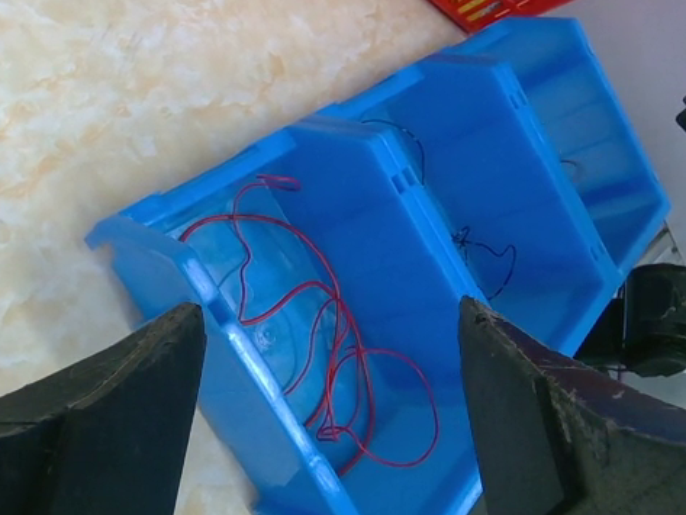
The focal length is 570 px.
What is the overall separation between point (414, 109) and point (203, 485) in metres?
0.331

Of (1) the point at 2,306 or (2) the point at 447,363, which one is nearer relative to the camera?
(1) the point at 2,306

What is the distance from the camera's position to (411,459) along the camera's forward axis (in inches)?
14.44

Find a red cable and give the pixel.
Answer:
[347,357]

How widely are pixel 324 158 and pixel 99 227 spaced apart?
0.142 metres

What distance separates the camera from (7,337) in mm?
299

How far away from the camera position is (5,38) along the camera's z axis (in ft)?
1.075

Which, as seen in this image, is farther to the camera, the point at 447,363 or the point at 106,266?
the point at 447,363

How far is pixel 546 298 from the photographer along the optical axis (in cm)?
46.6

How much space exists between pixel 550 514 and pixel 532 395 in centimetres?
1.8

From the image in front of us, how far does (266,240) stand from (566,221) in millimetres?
233

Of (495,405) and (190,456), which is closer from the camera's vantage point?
(495,405)

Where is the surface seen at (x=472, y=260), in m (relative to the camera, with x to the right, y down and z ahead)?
(0.116, 0.002, 0.514)

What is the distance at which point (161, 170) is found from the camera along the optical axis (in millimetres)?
370

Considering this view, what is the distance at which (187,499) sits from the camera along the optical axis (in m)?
0.338

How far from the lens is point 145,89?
14.76 inches

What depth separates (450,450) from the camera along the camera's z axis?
0.355m

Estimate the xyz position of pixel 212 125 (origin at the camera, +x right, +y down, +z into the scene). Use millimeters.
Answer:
(-93, -94, 400)
